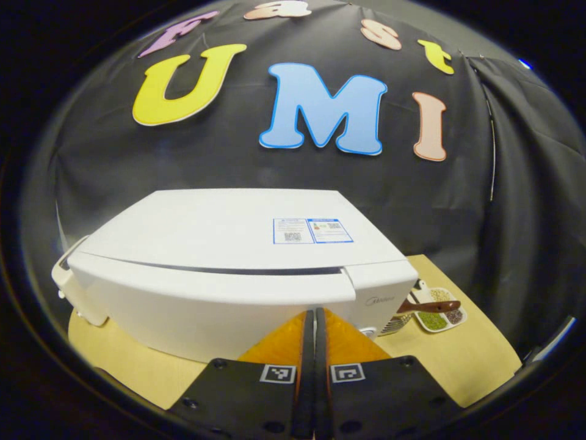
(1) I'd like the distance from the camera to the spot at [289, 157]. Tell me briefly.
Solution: The range from the camera to the spot at [289, 157] is 19.6 inches.
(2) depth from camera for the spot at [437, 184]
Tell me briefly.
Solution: From the lens, the spot at [437, 184] is about 22.1 inches away.
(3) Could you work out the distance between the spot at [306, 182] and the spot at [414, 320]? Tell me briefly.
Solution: Between the spot at [306, 182] and the spot at [414, 320], the distance is 20.1 inches.
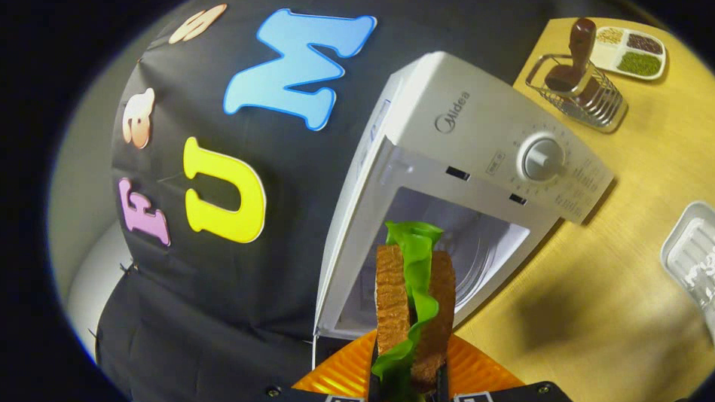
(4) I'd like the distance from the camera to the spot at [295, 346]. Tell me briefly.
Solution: The range from the camera to the spot at [295, 346] is 26.9 inches.
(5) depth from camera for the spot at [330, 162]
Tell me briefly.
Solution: From the lens, the spot at [330, 162] is about 21.7 inches away.
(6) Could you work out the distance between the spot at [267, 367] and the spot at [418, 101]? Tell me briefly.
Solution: Between the spot at [267, 367] and the spot at [418, 101], the distance is 40.0 inches.
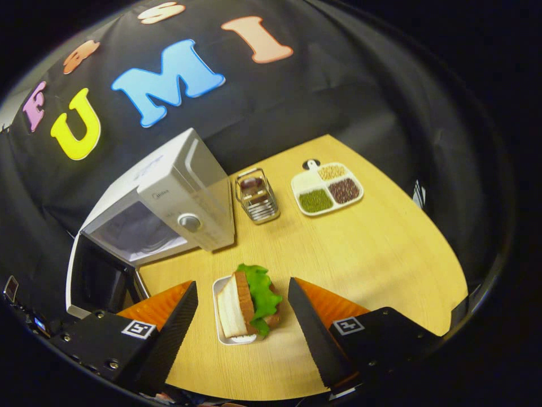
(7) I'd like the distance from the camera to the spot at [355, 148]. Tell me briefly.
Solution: The range from the camera to the spot at [355, 148] is 25.3 inches.
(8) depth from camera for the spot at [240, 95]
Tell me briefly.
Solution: From the lens, the spot at [240, 95] is about 19.8 inches away.
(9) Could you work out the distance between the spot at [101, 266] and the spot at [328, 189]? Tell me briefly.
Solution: Between the spot at [101, 266] and the spot at [328, 189], the distance is 27.1 inches.
